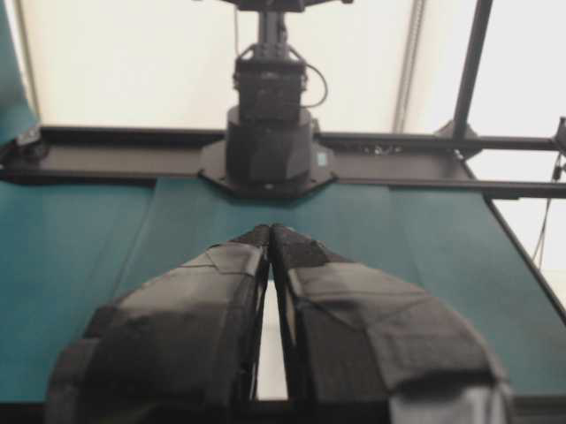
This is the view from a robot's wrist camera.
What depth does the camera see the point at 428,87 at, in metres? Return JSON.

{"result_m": 1.4}

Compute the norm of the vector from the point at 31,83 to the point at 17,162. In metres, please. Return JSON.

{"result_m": 0.8}

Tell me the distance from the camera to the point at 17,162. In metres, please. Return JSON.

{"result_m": 0.8}

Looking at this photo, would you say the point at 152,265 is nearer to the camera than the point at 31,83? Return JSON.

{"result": true}

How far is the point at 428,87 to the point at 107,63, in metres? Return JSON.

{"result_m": 0.8}

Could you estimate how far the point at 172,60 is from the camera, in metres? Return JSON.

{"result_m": 1.4}

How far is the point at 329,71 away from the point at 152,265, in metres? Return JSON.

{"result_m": 0.9}

